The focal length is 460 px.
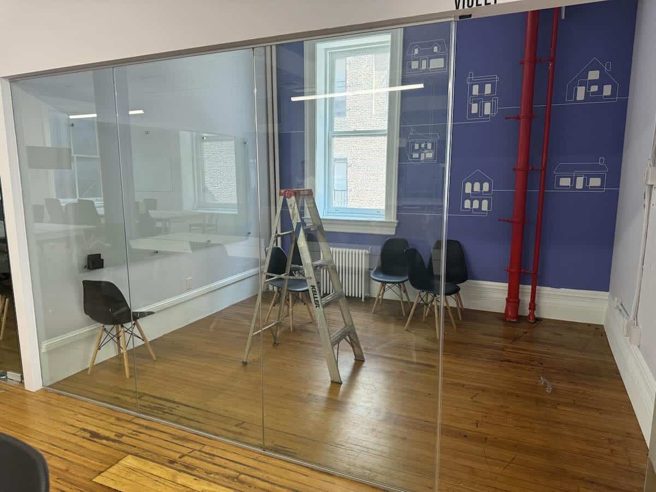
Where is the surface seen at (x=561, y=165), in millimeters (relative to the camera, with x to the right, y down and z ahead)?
(2333, -799, 4590)

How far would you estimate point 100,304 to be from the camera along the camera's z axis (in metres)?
3.15

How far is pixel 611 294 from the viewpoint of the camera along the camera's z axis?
437cm

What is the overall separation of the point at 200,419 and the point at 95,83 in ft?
7.16

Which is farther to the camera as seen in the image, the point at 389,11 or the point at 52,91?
the point at 52,91

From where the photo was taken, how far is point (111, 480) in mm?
2363

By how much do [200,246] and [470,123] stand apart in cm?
337

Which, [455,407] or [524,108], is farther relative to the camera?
[524,108]

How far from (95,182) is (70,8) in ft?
3.37

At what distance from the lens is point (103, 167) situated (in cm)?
298

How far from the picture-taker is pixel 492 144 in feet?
15.7

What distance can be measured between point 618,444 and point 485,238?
2.62 meters

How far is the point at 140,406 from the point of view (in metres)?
3.02

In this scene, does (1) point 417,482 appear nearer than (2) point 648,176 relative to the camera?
Yes

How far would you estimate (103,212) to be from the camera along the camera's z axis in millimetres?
3025

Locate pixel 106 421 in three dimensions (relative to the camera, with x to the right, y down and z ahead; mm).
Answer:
(-1414, 1124, 2939)

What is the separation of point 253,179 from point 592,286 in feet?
12.7

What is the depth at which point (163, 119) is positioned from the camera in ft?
8.75

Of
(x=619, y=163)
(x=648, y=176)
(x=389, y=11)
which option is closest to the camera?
(x=389, y=11)

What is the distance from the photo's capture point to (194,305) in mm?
2730

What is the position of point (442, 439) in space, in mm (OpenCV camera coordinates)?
(672, 1138, 2699)

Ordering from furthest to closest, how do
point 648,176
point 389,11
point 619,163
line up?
point 619,163
point 648,176
point 389,11

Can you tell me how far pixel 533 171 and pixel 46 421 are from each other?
466 centimetres
